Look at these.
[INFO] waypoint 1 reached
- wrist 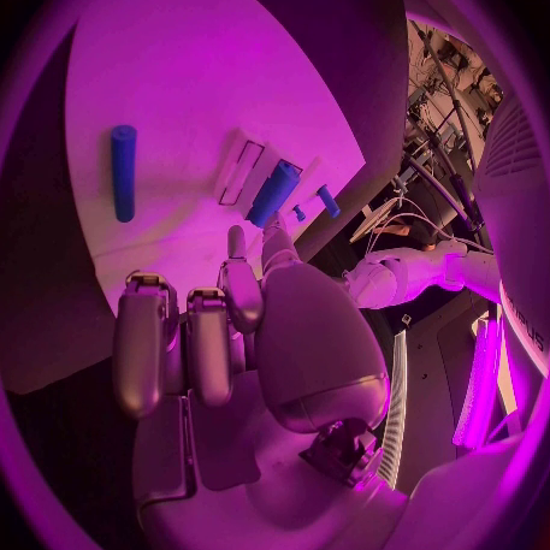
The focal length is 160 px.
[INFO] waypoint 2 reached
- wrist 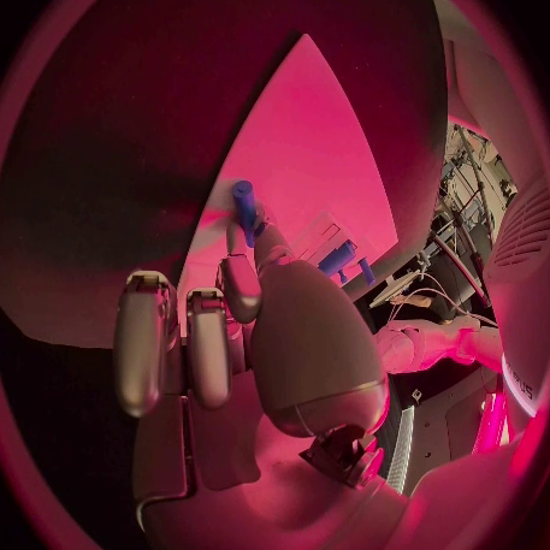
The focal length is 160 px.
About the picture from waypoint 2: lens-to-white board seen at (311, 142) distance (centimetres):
9.7
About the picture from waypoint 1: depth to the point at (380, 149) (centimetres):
26.4
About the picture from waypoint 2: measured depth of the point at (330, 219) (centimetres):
15.7
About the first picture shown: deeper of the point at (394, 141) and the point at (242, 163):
point at (394, 141)
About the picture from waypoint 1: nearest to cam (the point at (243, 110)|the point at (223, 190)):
point at (243, 110)
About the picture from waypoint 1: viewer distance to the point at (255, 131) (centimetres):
10.9
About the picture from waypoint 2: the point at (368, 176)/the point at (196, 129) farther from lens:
point at (368, 176)
